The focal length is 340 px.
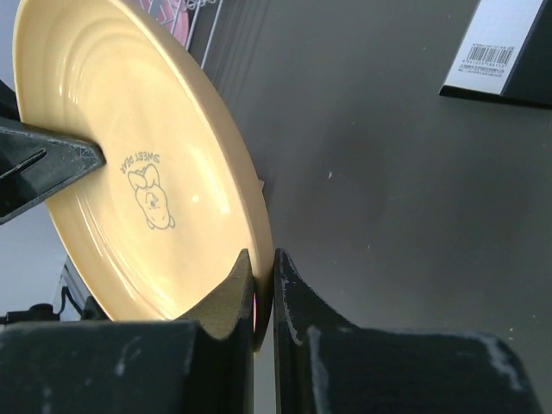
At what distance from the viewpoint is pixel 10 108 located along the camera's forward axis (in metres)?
0.21

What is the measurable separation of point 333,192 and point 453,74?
0.13 m

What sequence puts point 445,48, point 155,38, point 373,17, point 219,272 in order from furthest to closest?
1. point 373,17
2. point 445,48
3. point 219,272
4. point 155,38

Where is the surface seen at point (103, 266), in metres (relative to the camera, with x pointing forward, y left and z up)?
(0.234, 0.120, -0.040)

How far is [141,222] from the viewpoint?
204 millimetres

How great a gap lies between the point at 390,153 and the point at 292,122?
4.78 inches

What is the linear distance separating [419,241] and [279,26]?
0.30 metres

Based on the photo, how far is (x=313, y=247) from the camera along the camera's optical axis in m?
0.32

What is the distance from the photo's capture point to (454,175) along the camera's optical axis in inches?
9.47

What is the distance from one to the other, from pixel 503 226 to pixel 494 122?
0.07 m

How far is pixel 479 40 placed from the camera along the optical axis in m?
0.23

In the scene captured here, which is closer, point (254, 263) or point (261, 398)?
point (254, 263)

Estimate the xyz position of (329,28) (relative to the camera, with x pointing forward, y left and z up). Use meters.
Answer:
(0.346, -0.055, 0.187)

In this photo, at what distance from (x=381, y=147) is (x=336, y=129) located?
5.2cm

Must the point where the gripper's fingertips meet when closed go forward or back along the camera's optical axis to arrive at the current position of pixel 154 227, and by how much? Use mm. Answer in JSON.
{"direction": "forward", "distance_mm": 47}

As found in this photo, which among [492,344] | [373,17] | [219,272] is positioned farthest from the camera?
[373,17]

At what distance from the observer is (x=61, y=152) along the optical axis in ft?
0.66

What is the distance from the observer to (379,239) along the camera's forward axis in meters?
0.27

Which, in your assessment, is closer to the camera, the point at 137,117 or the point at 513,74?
the point at 137,117

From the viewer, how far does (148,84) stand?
15.2 cm

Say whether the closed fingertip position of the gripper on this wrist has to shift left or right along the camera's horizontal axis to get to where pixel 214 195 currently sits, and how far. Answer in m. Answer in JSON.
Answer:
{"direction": "left", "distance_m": 0.024}

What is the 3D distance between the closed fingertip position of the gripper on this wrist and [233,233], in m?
0.02

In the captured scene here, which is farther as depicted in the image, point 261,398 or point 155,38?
point 261,398

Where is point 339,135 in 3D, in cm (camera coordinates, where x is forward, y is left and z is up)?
(31.6, -5.9, 6.9)

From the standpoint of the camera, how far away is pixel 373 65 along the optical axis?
0.992 ft

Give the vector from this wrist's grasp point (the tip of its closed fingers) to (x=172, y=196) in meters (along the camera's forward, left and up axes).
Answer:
(0.027, 0.050, 0.027)

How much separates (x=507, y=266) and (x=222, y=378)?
0.739ft
